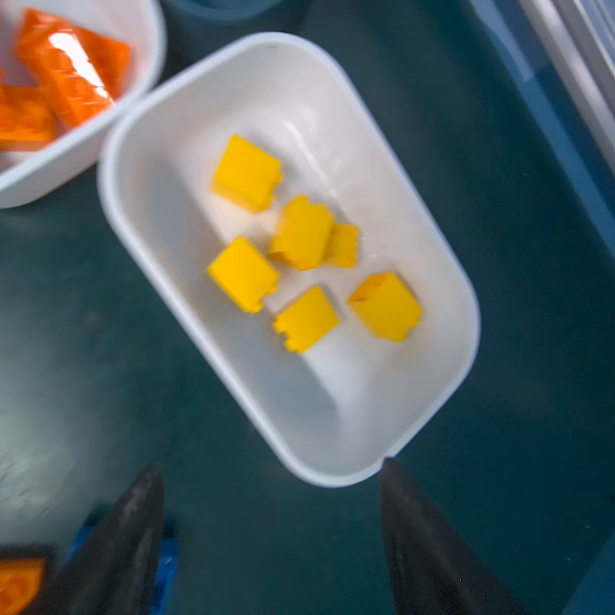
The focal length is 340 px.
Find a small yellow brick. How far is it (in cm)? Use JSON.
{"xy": [242, 272], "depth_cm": 22.5}
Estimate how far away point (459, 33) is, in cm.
32.0
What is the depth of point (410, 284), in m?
0.268
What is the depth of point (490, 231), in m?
0.321
